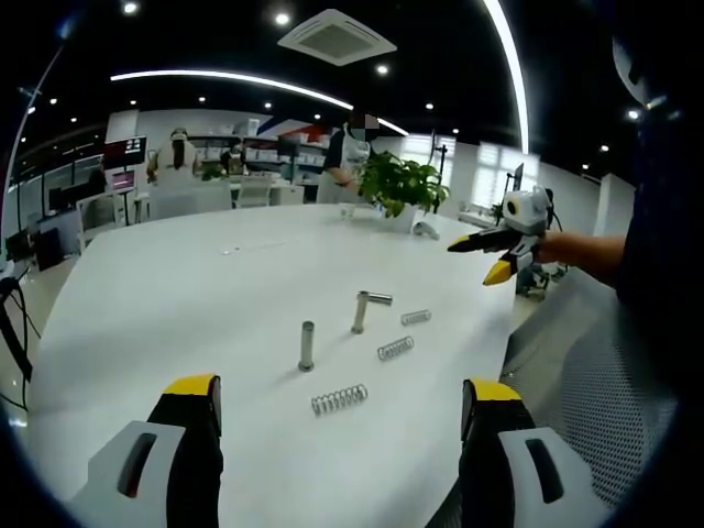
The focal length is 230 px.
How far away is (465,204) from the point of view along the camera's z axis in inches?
163.44

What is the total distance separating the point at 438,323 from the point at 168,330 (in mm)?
394

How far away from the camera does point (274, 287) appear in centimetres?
38.7

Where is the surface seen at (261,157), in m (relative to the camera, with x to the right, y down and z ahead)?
(-1.803, -2.386, 4.179)

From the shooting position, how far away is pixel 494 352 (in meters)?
0.281

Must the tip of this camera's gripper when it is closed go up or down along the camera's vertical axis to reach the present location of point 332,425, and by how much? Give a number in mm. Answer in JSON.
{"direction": "down", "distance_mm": 75}

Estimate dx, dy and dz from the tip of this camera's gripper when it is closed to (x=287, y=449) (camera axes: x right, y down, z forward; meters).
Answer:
(-0.052, 0.084, 0.027)

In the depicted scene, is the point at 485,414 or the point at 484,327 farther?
the point at 484,327

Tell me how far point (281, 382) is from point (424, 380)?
156 millimetres

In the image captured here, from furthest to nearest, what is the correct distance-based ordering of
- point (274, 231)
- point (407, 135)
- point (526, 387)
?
point (407, 135)
point (274, 231)
point (526, 387)

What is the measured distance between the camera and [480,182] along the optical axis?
3971mm

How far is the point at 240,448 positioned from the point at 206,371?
0.097 m

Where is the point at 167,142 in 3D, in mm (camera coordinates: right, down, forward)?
(-1845, -1332, 1552)

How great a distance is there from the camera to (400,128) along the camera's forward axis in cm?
459.4

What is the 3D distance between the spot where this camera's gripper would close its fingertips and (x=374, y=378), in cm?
13.0

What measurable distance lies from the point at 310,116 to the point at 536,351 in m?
5.664

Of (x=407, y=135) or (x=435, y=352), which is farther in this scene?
(x=407, y=135)

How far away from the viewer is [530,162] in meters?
3.203

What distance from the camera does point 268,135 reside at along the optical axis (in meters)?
4.204

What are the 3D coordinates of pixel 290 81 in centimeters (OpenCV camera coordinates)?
(-109.1, -365.5, 324.1)

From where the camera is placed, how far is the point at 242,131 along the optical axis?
3.827 metres

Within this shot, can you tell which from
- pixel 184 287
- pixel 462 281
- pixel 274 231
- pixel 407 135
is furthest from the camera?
pixel 407 135

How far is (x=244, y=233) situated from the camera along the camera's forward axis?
0.666 m

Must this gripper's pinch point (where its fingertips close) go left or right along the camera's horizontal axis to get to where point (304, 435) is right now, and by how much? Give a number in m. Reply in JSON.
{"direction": "left", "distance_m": 0.040}

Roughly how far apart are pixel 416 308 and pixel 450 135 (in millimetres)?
5278

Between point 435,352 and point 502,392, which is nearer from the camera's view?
point 502,392

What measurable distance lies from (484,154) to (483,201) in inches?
41.01
